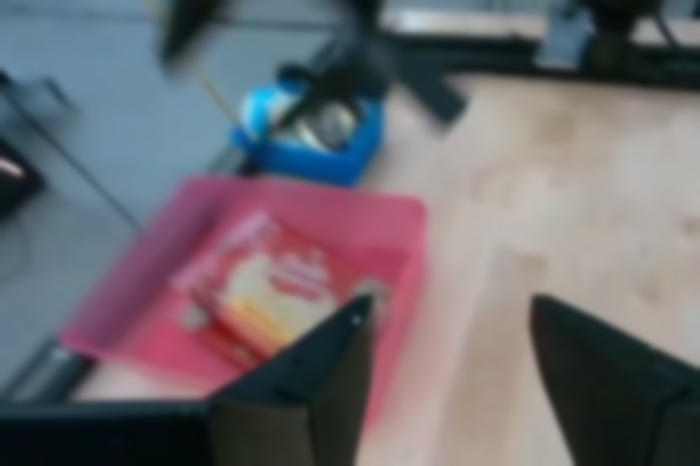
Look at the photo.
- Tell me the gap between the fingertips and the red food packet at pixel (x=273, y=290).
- 26.8 centimeters
